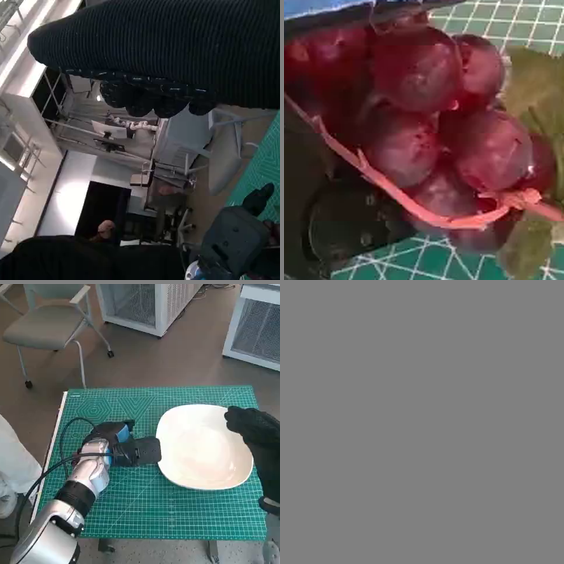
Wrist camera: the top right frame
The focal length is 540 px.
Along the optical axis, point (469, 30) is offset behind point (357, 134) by 0.109 m.
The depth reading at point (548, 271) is 0.150 m.
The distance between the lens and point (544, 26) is 0.206 m.
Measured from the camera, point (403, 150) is 0.107 m away.
